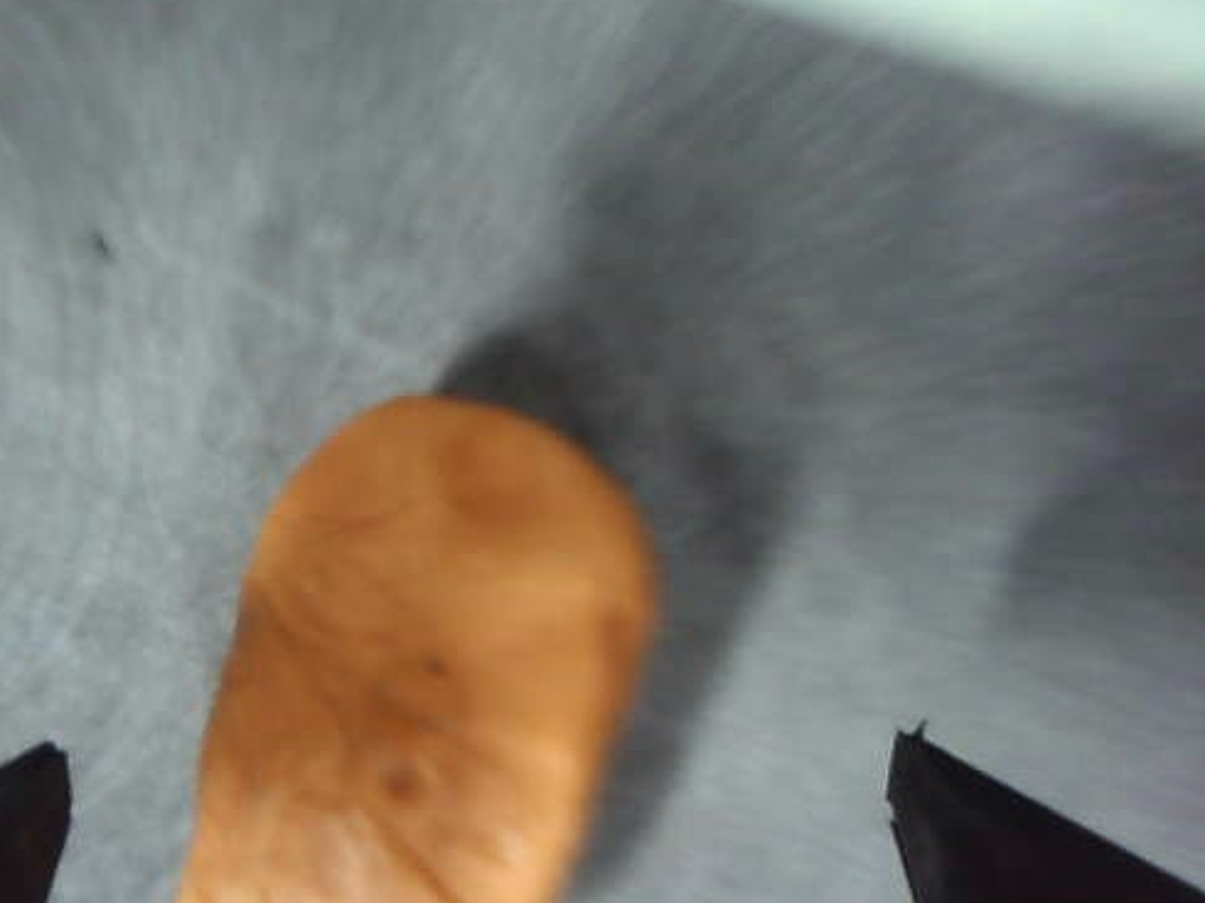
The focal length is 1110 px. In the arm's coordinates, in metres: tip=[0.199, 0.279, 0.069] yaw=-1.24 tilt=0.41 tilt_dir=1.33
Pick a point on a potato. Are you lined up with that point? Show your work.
Potato: pixel (414, 731)
Going straight down, the gripper lands at: (486, 777)
Offset right in the image ≈ -0.009 m
Offset up in the image ≈ 0.004 m
Image right, in the arm's axes = (cos(yaw), sin(yaw)) = (cos(-1.24), sin(-1.24)) = (0.325, -0.946)
Image up, in the arm's axes = (-sin(yaw), cos(yaw)) = (0.946, 0.325)
Move = offset right · image right + offset up · image up = -0.009 · (0.325, -0.946) + 0.004 · (0.946, 0.325) = (0.001, 0.010) m
New position = tip + move = (0.199, 0.279) + (0.001, 0.010) = (0.200, 0.289) m
Distance to move = √(0.001² + 0.010²) = 0.010 m
Lined up (within 0.02 m)? 0.010 < 0.02, so yes
